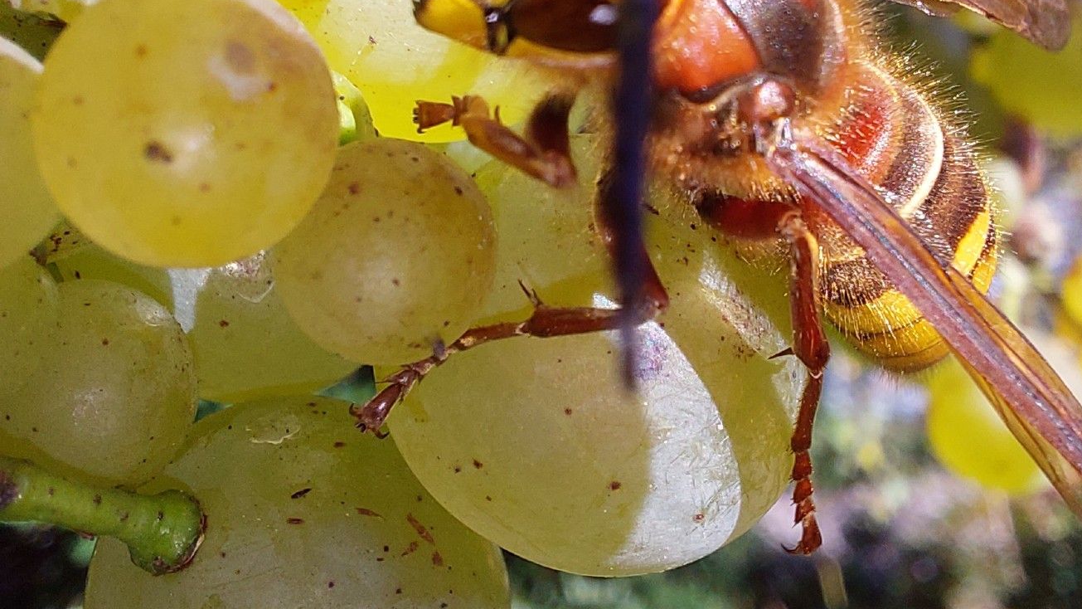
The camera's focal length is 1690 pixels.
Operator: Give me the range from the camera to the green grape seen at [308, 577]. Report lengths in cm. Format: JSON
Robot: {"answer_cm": 6.4}
